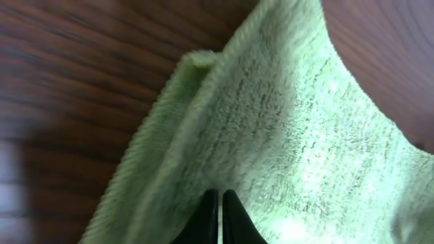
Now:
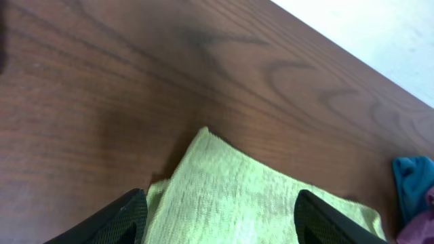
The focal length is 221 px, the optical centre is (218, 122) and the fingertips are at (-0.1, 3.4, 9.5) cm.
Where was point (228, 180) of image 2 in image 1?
[304, 84]
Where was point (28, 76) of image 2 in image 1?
out of view
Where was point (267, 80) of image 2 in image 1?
out of view
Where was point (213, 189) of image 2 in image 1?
[285, 90]
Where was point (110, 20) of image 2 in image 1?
out of view
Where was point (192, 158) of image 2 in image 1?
[266, 23]
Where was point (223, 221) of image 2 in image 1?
[288, 146]
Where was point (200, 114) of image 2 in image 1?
out of view
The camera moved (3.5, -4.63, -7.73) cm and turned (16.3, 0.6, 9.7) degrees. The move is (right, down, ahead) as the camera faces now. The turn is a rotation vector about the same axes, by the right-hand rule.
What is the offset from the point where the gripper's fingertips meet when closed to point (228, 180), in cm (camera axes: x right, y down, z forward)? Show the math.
In image 1: (304, 84)
Lens distortion: small
Corrected for the turn = (304, 84) rotated by (-16.3, -0.6, -9.7) degrees = (298, 134)
Disparity in x = 298 − 228 = 70 px
Pixels from centre = 298 − 218 = 80 px
Depth = (focal length × move right − pixels from centre × move ahead) / disparity = (221 × 3.5 − 80 × (-7.73)) / 70 = (773.5 − (-618.4)) / 70 = 1391.9 / 70 = 19.9 cm
Right of the camera = (x − centre x) × depth / focal length = (228 − 218) × 19.9 / 221 = 0.9 cm
Down from the camera = (y − centre y) × depth / focal length = (180 − 122) × 19.9 / 221 = 5.2 cm
From the fingertips = (right, down, depth) − fingertips = (0.9, 5.2, 19.9) − (-0.1, 3.4, 9.5) = (1.0, 1.8, 10.4) cm
Between the fingers? no
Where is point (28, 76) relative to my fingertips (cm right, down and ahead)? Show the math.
In image 1: out of view, so can't triangulate
Estimated depth ≈ 13.6 cm
Right of the camera ≈ -11.9 cm
Down from the camera ≈ -2.9 cm
From the fingertips = (right, down, depth) − fingertips = (-11.9, -2.9, 13.6) − (-0.1, 3.4, 9.5) = (-11.8, -6.3, 4.1) cm
Between the fingers? no
